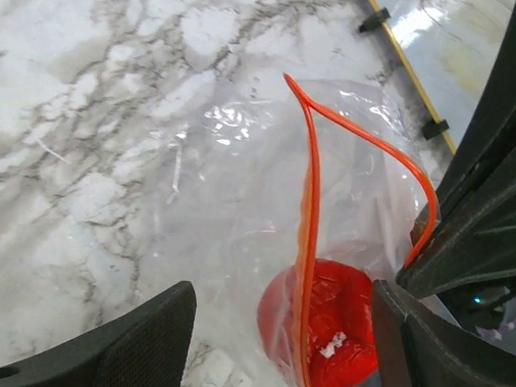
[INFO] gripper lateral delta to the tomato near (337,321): Right by 0.02 m
